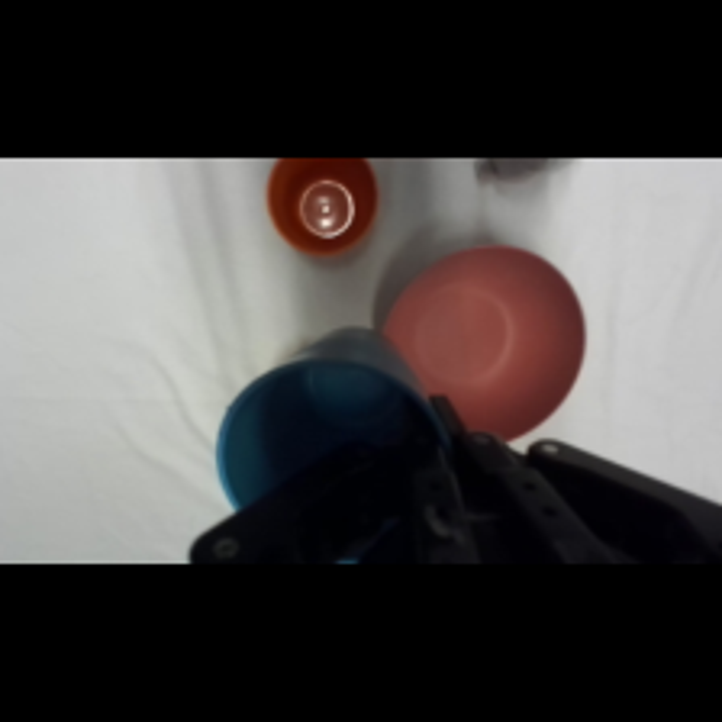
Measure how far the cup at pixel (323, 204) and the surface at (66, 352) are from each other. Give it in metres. 0.287 m.
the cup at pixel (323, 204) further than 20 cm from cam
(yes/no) Yes.
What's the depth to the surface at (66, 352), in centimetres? 37.9 cm.
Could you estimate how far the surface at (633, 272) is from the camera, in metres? 0.378 m.
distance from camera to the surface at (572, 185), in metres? 0.354 m.
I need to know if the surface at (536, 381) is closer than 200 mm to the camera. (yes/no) No.
